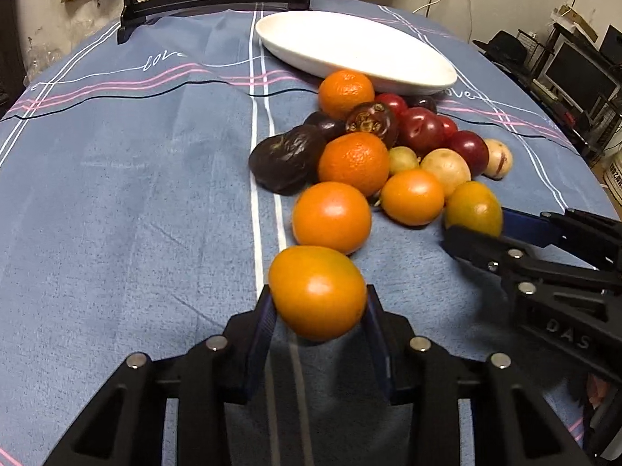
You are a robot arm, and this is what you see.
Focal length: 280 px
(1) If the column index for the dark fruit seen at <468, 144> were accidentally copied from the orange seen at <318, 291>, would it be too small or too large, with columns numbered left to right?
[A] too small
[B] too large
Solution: A
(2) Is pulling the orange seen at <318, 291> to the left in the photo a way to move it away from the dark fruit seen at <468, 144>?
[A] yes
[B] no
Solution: A
